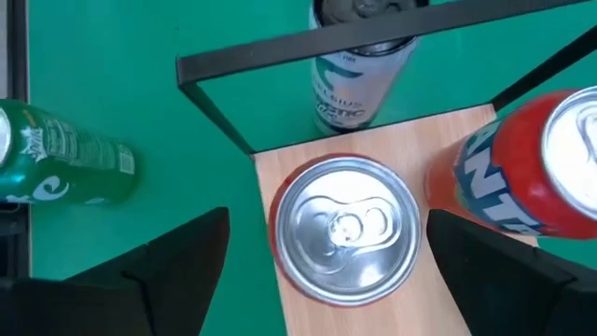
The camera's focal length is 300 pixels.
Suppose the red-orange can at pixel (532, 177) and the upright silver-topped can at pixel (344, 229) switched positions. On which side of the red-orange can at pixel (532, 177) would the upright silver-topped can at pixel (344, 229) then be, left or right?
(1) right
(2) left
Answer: 1
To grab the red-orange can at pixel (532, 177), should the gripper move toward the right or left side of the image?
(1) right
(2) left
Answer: 1
